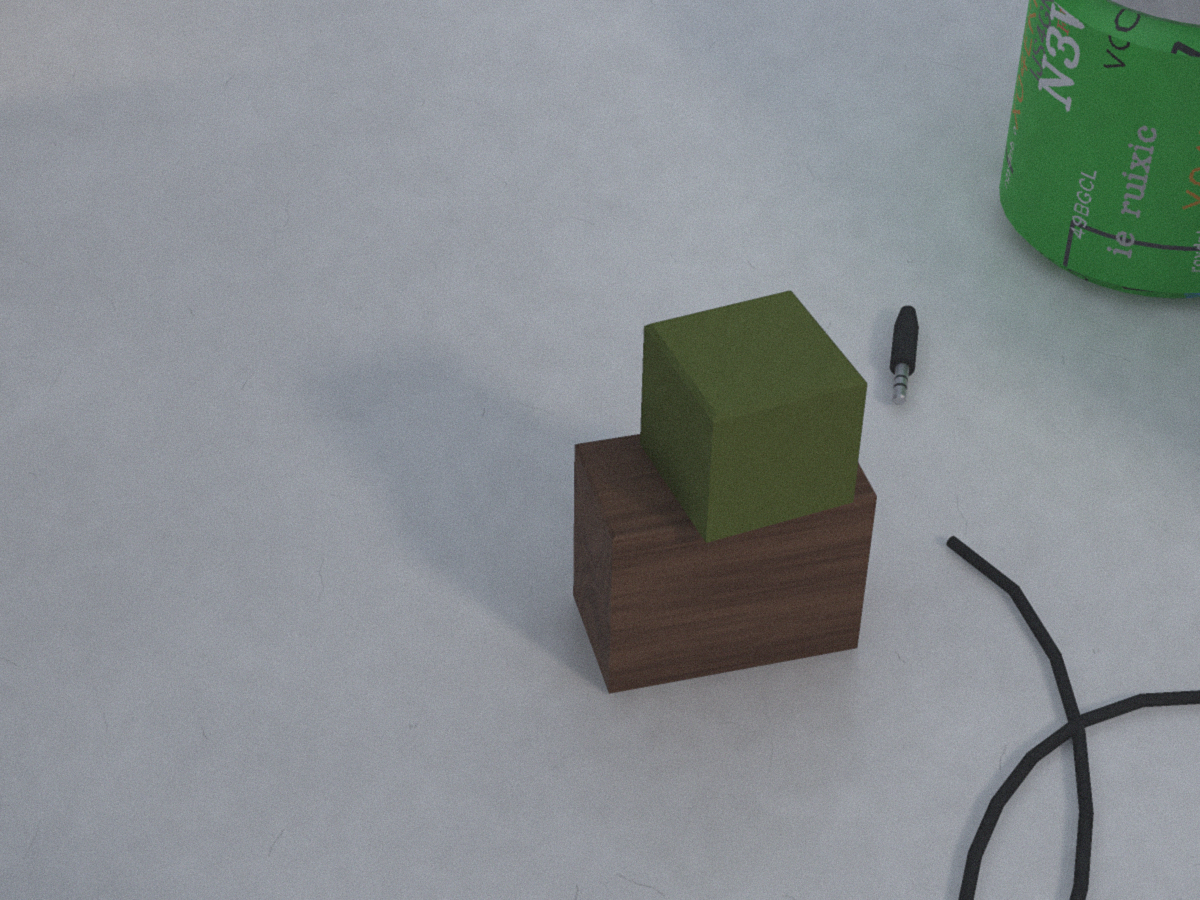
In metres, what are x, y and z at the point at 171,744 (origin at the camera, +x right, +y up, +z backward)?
(-0.090, -0.062, -0.449)

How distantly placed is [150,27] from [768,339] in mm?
332

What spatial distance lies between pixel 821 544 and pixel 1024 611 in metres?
0.060

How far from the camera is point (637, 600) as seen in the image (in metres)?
0.445

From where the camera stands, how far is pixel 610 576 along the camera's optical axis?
1.442ft

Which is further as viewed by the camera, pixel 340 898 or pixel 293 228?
pixel 293 228

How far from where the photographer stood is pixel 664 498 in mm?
441

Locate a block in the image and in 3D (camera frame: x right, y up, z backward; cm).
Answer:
[701,589], at (2.1, -2.9, -44.8)

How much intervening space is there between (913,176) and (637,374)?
12.6 cm

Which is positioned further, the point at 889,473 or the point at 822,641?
the point at 889,473

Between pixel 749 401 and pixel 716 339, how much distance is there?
0.068ft

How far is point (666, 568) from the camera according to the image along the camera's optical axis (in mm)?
441

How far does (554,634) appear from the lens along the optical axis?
47.5cm

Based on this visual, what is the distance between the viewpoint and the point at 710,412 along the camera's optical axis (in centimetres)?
41.0

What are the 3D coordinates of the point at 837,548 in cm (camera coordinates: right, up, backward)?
(5.0, -2.1, -45.0)

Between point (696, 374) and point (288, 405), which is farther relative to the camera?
point (288, 405)

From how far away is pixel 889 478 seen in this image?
0.518m

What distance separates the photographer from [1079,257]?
1.880 ft
